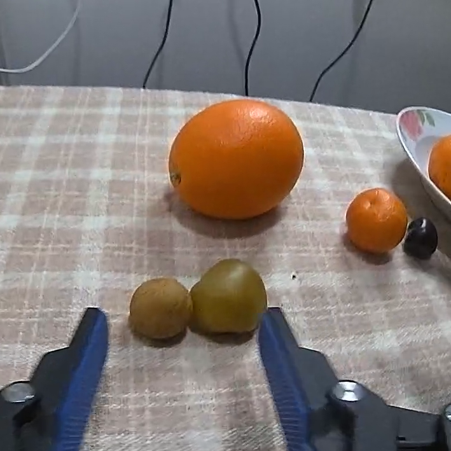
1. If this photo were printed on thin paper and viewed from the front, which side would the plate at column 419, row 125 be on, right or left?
right
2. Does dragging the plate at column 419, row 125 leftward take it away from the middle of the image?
no
